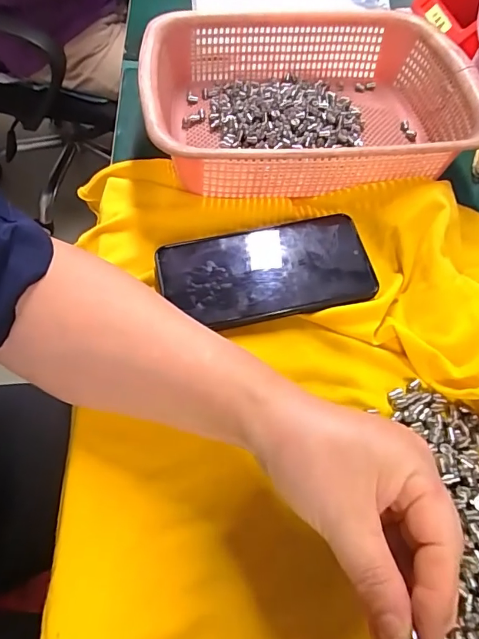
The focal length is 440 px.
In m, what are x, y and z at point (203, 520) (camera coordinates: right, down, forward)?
(-0.021, 0.116, 0.269)

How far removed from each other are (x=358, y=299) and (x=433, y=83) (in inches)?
10.11

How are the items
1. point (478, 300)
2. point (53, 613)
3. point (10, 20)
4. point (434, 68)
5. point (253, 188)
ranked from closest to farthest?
point (53, 613), point (478, 300), point (253, 188), point (434, 68), point (10, 20)

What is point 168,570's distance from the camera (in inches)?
10.12

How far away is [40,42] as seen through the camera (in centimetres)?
78.9

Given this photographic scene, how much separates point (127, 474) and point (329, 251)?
21.6 centimetres

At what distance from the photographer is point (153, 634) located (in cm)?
24.3

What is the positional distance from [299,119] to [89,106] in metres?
0.753

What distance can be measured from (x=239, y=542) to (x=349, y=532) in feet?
0.291

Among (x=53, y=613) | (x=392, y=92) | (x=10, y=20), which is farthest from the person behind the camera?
(x=10, y=20)

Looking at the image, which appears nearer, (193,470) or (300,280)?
(193,470)

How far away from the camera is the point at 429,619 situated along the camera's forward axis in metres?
0.185

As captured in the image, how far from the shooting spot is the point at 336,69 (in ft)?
1.563

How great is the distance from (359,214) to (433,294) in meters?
0.093

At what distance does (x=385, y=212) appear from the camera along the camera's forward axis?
1.171 ft

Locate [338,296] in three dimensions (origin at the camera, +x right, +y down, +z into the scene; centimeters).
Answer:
(7.3, -1.8, 33.3)

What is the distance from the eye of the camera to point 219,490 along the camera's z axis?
27.6cm

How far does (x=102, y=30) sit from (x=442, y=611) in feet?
3.633

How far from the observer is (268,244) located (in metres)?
0.419

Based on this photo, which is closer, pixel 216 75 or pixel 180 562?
pixel 180 562

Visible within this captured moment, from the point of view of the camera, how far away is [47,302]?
0.843 feet

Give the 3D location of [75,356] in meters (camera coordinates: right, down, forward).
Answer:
(-0.094, 0.020, 0.253)

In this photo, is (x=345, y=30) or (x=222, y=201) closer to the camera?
(x=222, y=201)
